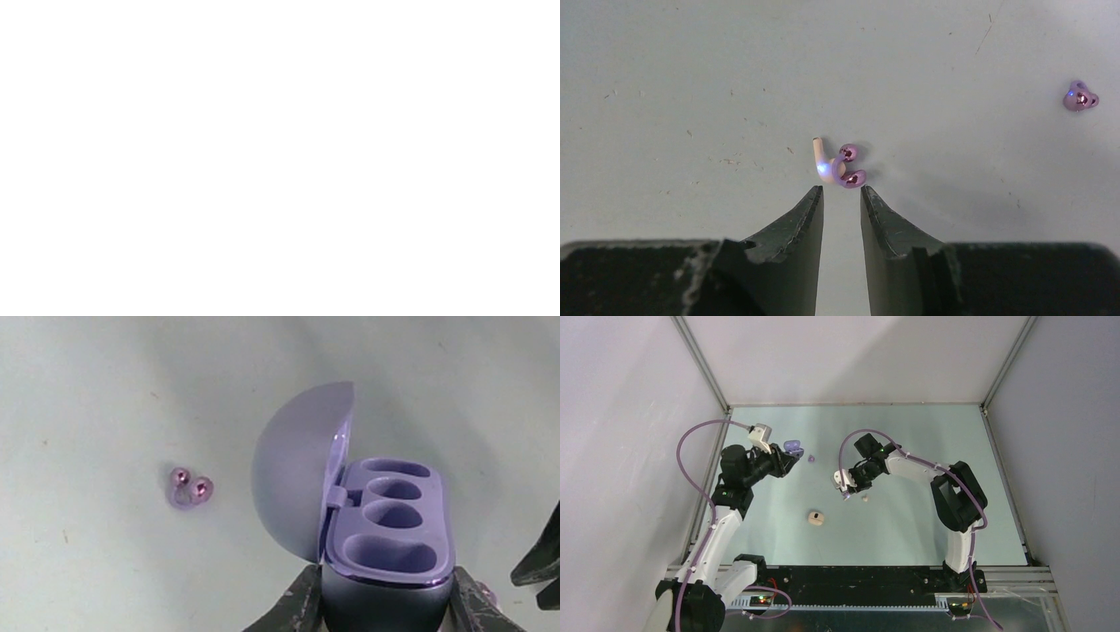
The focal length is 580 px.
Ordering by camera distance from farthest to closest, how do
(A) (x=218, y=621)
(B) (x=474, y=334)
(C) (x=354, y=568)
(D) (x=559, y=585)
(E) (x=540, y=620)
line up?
(B) (x=474, y=334) → (E) (x=540, y=620) → (A) (x=218, y=621) → (D) (x=559, y=585) → (C) (x=354, y=568)

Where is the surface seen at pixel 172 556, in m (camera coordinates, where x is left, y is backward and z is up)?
(0.065, -0.382, -0.053)

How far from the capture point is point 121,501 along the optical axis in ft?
1.297

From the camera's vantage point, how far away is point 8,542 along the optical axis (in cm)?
37.4

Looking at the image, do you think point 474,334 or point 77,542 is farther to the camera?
point 474,334

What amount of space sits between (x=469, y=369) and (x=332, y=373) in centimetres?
12.8

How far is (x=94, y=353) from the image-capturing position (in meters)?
0.447

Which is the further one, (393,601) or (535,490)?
(535,490)

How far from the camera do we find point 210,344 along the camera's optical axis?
466 millimetres

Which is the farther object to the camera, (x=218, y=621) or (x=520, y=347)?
(x=520, y=347)

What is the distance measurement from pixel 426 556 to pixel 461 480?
0.341 metres

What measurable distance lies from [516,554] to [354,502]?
1.069 ft

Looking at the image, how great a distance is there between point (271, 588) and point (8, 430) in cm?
19.3

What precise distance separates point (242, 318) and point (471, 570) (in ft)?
0.875

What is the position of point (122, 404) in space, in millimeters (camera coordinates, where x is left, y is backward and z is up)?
(104, -430, 47)

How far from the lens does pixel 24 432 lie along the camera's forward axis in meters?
0.410

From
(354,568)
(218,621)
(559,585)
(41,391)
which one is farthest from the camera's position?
(41,391)

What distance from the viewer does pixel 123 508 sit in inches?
15.49

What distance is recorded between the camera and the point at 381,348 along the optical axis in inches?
19.37

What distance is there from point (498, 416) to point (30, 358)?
35.4 cm

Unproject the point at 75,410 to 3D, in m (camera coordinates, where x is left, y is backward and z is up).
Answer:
(0.132, -0.422, 0.041)

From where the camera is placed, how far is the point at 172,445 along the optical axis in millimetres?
421

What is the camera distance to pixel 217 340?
470 millimetres
